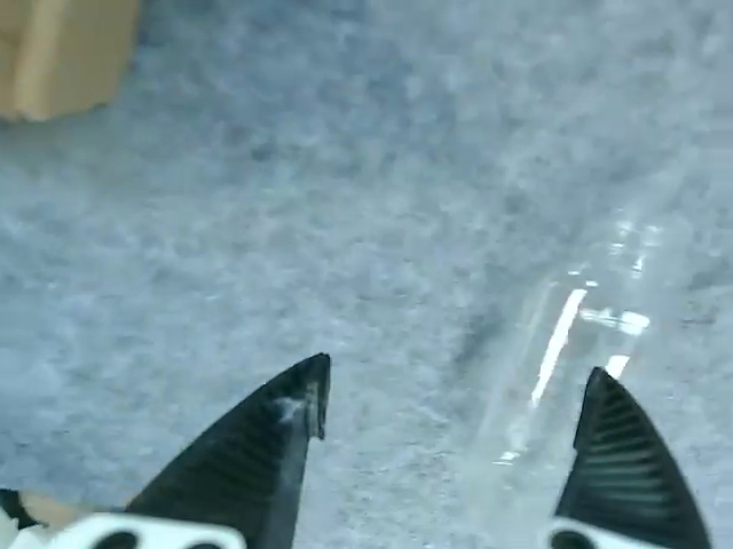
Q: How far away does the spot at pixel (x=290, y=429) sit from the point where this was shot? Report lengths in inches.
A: 3.9 inches
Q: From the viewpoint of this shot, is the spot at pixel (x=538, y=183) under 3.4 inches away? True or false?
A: false
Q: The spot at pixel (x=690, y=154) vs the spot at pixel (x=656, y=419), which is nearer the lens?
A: the spot at pixel (x=690, y=154)
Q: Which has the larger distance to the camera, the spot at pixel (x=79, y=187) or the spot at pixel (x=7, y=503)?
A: the spot at pixel (x=7, y=503)
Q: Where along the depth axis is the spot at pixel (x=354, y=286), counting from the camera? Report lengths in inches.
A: 6.8 inches
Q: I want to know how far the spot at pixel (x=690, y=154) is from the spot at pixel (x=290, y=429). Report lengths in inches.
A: 5.4 inches
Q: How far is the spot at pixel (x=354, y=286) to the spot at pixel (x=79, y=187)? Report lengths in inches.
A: 3.6 inches
